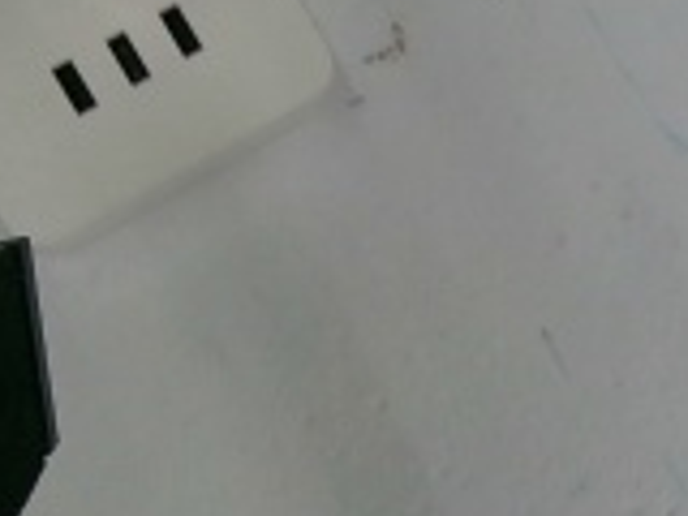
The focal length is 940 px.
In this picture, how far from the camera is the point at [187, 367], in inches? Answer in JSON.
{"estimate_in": 9.7}
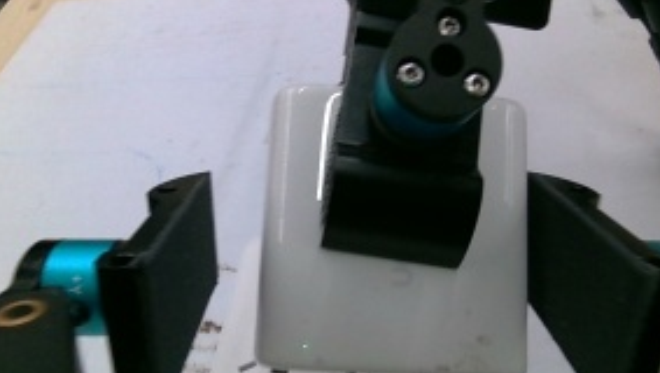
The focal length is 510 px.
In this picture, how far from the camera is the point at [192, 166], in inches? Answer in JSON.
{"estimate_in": 12.8}
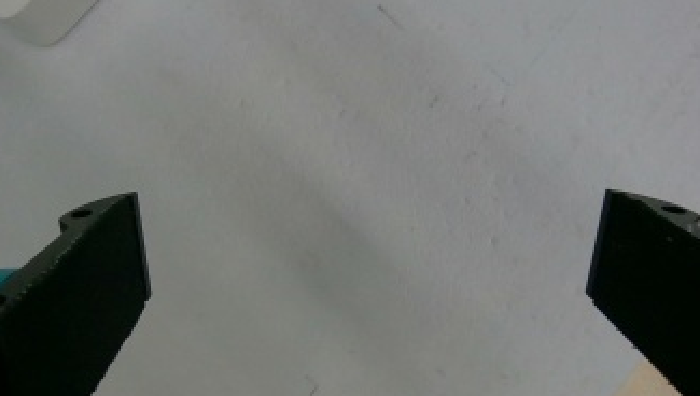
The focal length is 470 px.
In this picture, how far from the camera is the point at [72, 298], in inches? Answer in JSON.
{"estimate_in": 2.8}
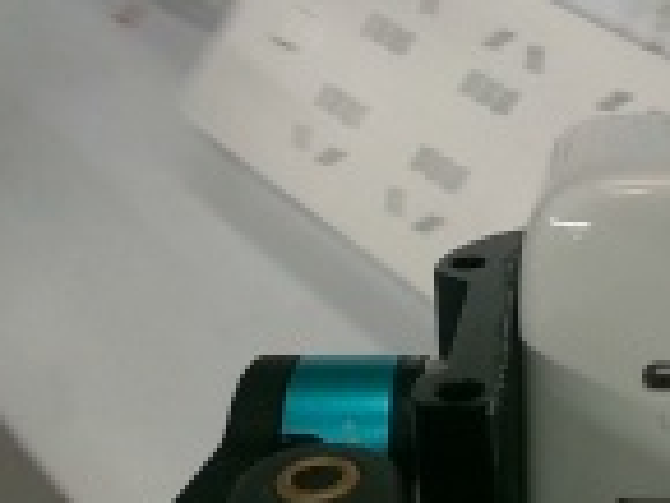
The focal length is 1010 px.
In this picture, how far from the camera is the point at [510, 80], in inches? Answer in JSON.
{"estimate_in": 10.6}
